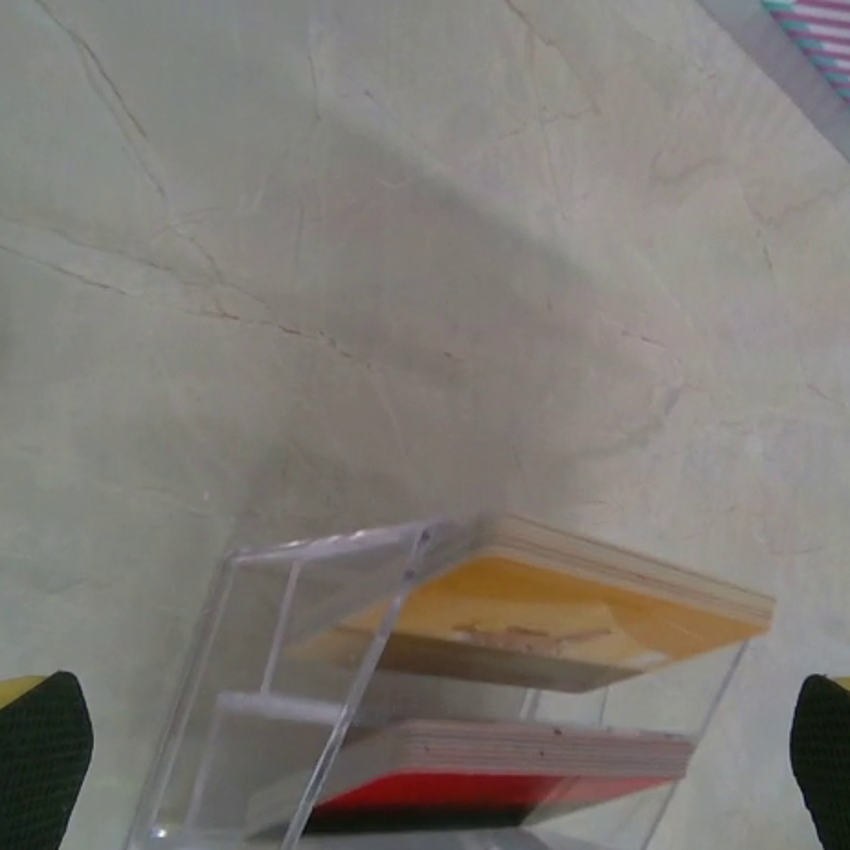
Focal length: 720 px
**How far left/right must the TCP travel to sit in line with the tray seen at (279, 625), in centimetres? Positive means left.**
+3.6

**Along the gripper's pointing direction, would the tray seen at (279, 625) lie beyond a 4 cm advance?**
Yes.

